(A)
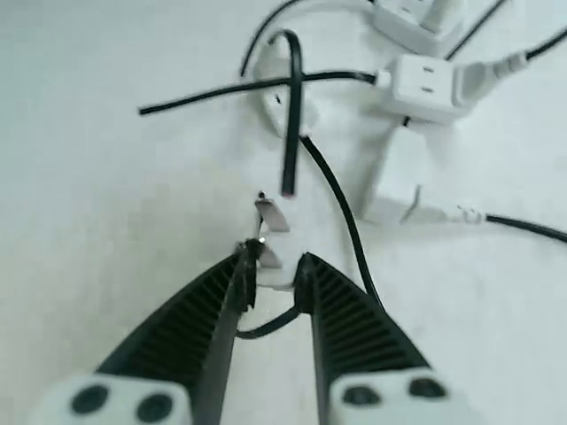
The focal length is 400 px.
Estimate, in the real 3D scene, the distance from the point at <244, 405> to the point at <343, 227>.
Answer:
11.1 cm
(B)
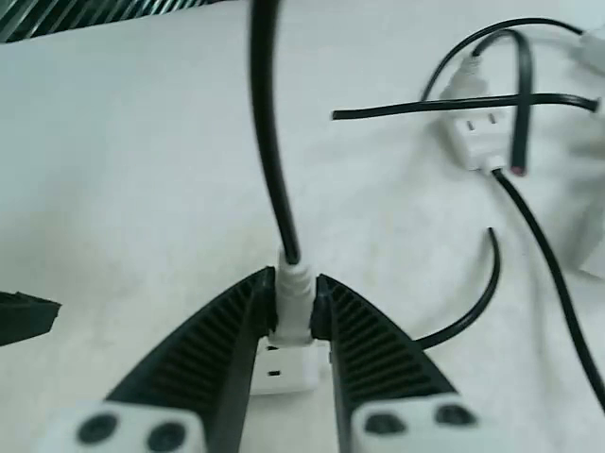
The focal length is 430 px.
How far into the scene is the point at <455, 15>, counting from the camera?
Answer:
31.9 cm
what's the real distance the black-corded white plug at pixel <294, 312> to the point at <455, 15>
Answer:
28.8 cm
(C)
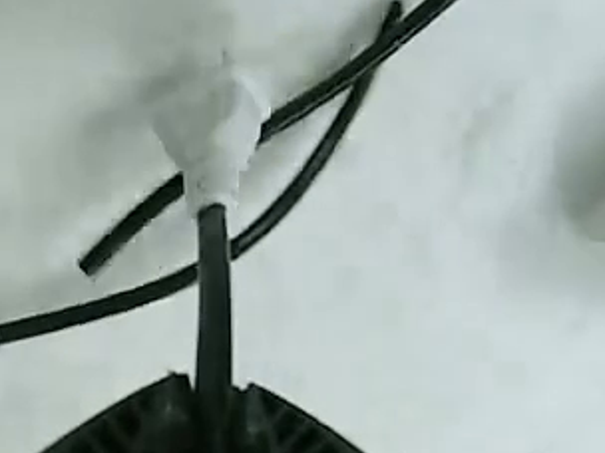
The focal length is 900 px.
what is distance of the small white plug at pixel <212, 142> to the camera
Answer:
17.6 cm
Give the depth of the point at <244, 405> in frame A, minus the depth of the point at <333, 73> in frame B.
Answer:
-12.0 cm
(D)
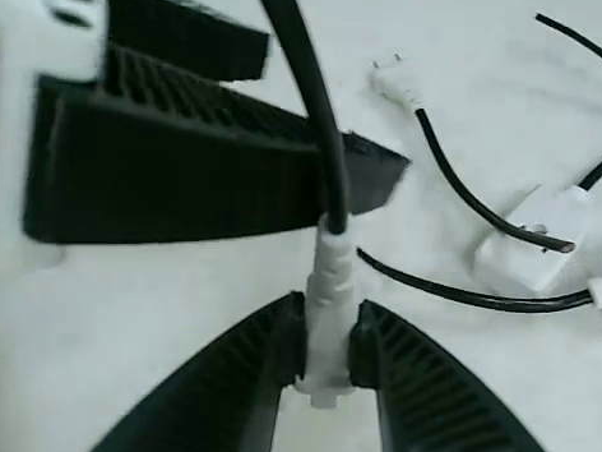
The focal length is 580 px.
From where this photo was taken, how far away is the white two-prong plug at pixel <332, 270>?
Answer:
11.6 cm
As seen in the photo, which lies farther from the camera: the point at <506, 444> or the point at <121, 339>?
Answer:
The point at <121, 339>
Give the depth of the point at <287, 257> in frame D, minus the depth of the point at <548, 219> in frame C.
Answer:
4.5 cm
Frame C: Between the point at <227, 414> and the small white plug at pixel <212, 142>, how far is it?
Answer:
6.2 cm
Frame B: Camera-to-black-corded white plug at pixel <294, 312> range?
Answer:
12.8 cm
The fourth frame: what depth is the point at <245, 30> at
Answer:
13.3 cm
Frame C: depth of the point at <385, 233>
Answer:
22.4 cm
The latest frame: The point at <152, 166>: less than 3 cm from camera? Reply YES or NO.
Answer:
NO
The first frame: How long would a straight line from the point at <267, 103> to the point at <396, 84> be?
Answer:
7.9 cm
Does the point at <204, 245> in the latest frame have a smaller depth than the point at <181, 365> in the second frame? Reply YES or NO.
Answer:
NO
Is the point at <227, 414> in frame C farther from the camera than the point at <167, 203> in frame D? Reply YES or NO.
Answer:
YES
